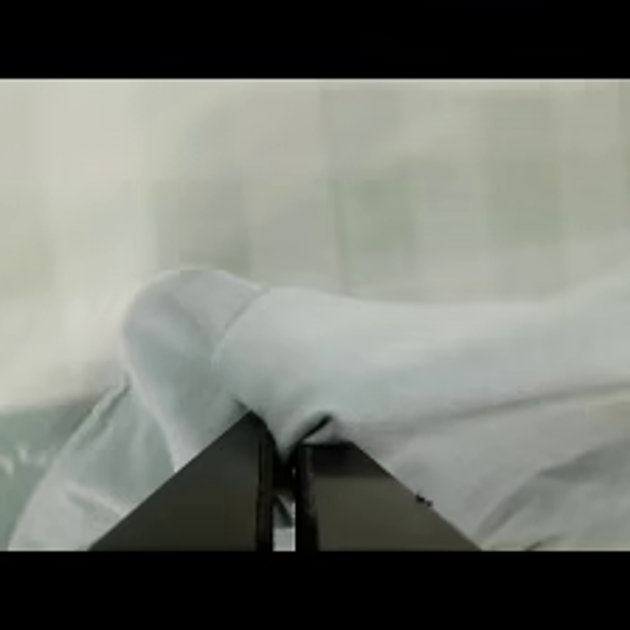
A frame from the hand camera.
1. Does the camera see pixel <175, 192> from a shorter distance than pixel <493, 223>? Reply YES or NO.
YES.
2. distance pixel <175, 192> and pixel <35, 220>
Around 5.5 centimeters, point to point.
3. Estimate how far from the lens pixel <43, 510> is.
I'd say 26.1 centimeters.
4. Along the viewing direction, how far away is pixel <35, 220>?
26.0 centimeters or so.
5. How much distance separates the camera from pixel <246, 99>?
Depth: 28.1 centimeters.
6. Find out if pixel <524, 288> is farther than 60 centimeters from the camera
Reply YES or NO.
NO.
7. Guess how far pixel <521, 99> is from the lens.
Pixel <521, 99> sits about 31.8 centimeters away.
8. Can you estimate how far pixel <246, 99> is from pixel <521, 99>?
Best guess: 13.3 centimeters.
